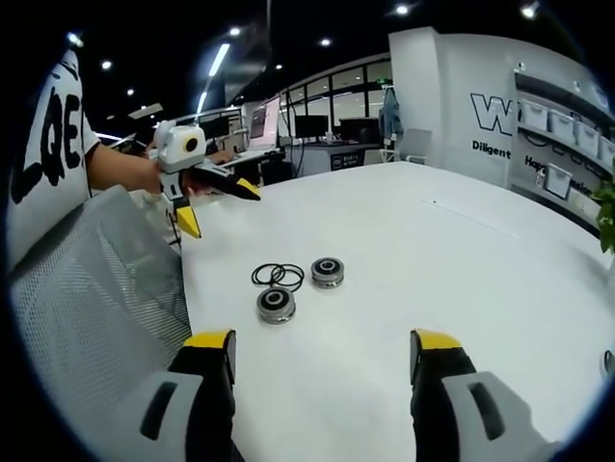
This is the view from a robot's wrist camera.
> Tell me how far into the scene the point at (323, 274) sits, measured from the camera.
24.1 cm
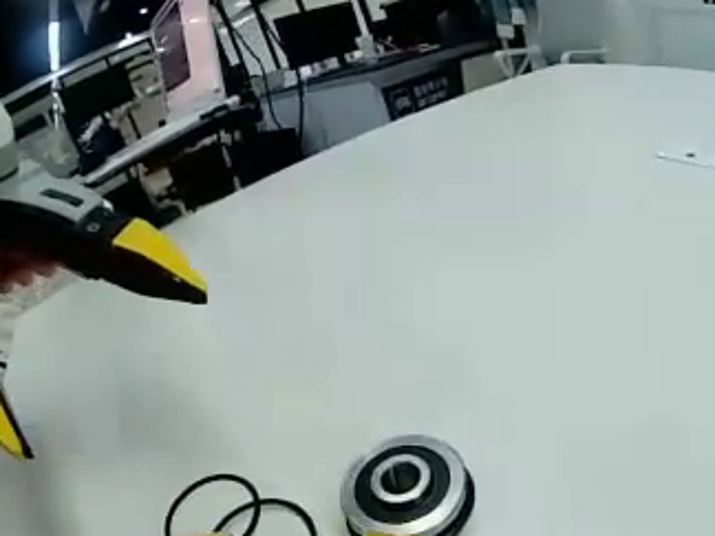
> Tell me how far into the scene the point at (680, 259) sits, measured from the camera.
22.3 cm
